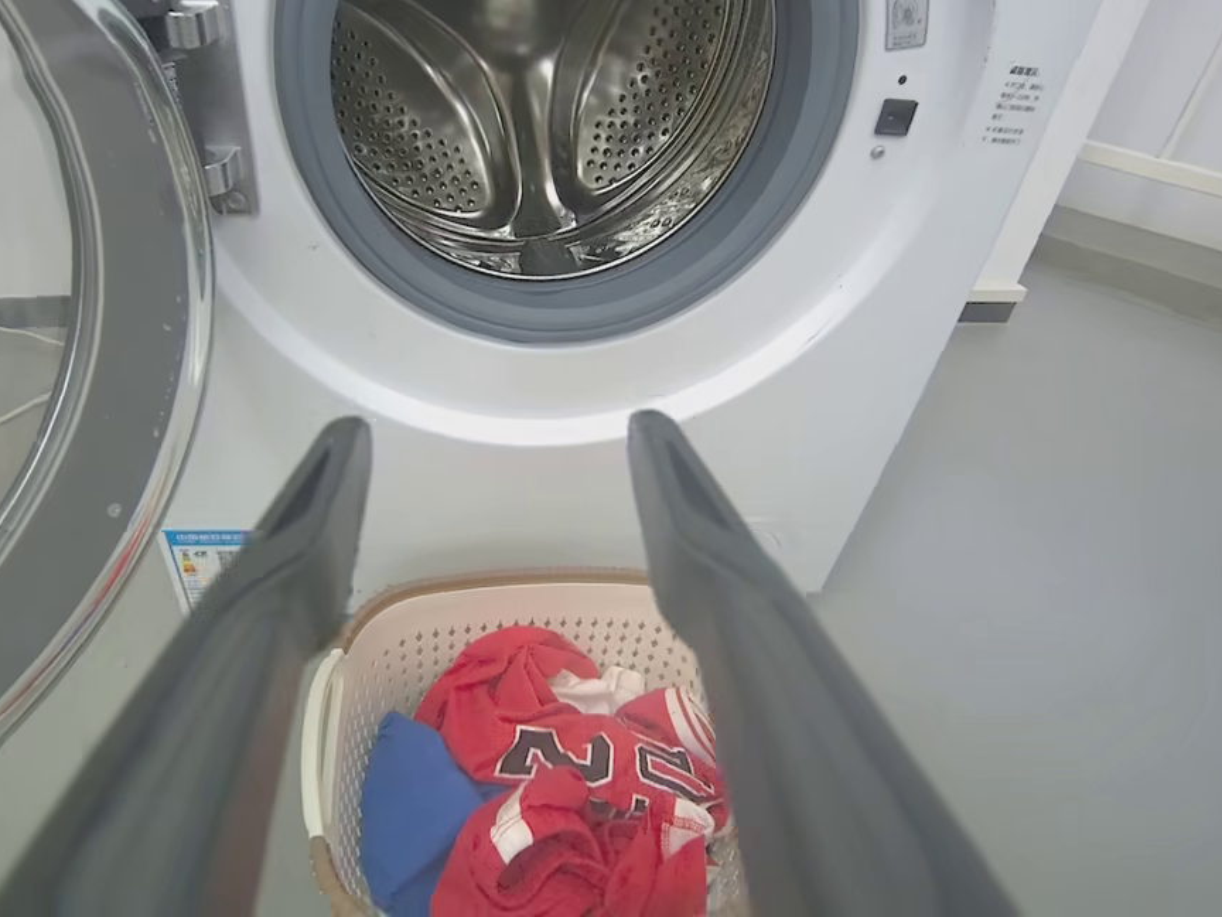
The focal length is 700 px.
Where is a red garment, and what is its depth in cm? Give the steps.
Location: (543, 862)
Edge pixels: (457, 841), (705, 841)
Span in pixels = 705 - 457 = 248 px
Real span ≈ 15.2 cm
Distance from the camera = focal length · real span / span in pixels = 700 · 15.2 / 248 = 42.9 cm
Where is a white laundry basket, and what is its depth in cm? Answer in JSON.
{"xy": [412, 629], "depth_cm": 53.2}
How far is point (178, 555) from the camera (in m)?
0.569
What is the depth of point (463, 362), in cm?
50.5
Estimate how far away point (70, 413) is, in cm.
30.4
